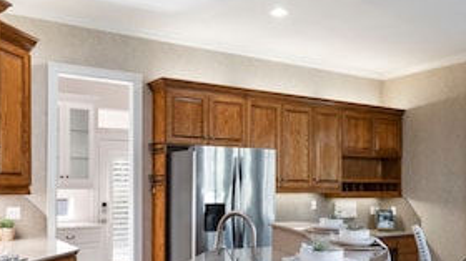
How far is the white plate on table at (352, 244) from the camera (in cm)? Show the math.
Edge pixels: (333, 244), (376, 243)
Physical size ≈ 25.0 cm
Apparent size = √((376 - 333)² + (244 - 243)²) = 43 px
Focal length ≈ 490 px
Depth = focal length · physical size / apparent size = 490 · 25.0 / 43 = 284.9 cm
